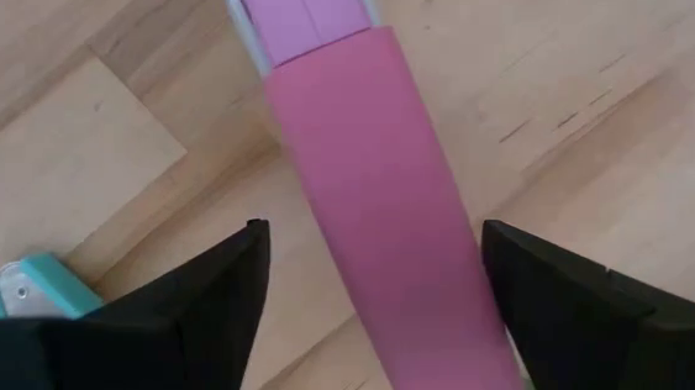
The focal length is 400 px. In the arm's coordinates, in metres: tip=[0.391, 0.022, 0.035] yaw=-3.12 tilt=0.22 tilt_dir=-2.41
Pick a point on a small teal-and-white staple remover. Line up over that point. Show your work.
Small teal-and-white staple remover: pixel (37, 295)
Where the gripper would land: (380, 241)
Offset right in the picture ≈ -0.108 m
Offset up in the picture ≈ -0.026 m
Picture right, in the arm's axes = (cos(yaw), sin(yaw)) = (cos(-3.12), sin(-3.12)) = (-1.000, -0.022)
Picture up, in the arm's axes = (-sin(yaw), cos(yaw)) = (0.022, -1.000)
Move = offset right * picture right + offset up * picture up = -0.108 * (-1.000, -0.022) + (-0.026) * (0.022, -1.000) = (0.107, 0.028) m
Goal = tip + move = (0.391, 0.022) + (0.107, 0.028) = (0.498, 0.050) m
Distance to move = sqrt(0.107^2 + 0.028^2) = 0.111 m
Lined up before the move (within 0.02 m)? 0.111 >= 0.02, so no
